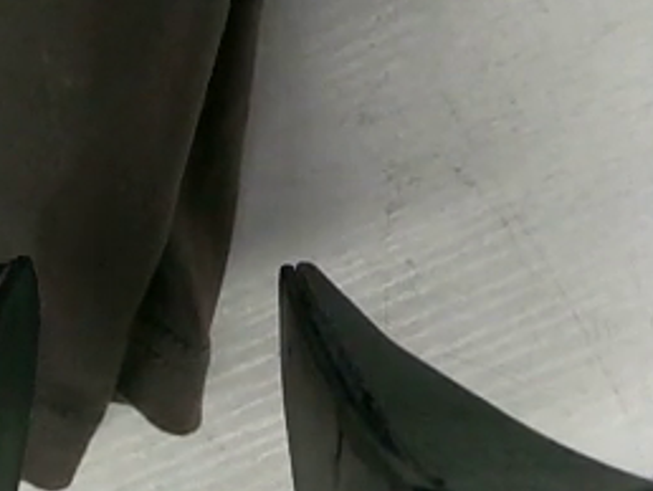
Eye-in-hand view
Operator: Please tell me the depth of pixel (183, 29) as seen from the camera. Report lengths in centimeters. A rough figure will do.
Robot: Around 15cm.
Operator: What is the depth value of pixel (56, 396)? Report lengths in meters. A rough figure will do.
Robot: Its depth is about 0.18m.
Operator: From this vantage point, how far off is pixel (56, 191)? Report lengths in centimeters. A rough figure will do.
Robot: Roughly 16cm.
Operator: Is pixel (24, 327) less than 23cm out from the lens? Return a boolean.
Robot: true
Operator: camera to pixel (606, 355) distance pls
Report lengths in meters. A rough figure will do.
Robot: It's 0.20m away.
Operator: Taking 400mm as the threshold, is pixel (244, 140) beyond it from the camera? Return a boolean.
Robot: false
